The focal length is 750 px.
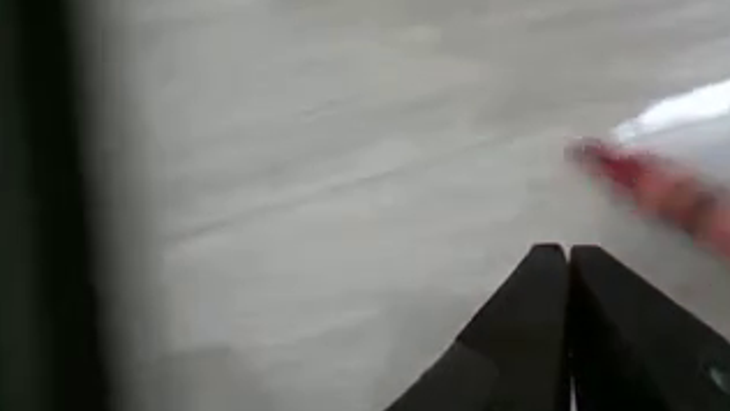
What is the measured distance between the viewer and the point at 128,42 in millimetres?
164

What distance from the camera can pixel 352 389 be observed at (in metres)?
0.138

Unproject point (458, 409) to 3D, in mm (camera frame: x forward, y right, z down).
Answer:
(62, 8, 17)

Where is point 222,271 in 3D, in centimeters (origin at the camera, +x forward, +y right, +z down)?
(15.2, -2.6, 1.2)

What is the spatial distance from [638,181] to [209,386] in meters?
0.089

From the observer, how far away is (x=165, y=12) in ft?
0.527

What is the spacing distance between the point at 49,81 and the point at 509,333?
0.124 meters

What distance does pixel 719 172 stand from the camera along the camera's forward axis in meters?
0.113

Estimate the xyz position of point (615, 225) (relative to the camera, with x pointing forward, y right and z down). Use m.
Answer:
(0.120, 0.041, 0.003)

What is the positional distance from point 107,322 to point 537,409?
0.120 meters

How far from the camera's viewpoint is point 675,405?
6.0 centimetres

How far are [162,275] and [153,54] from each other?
4.5 cm

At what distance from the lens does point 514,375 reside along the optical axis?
6.8 cm

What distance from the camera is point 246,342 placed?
14.9 cm

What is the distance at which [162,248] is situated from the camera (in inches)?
6.22

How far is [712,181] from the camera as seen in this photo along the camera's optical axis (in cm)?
11.4
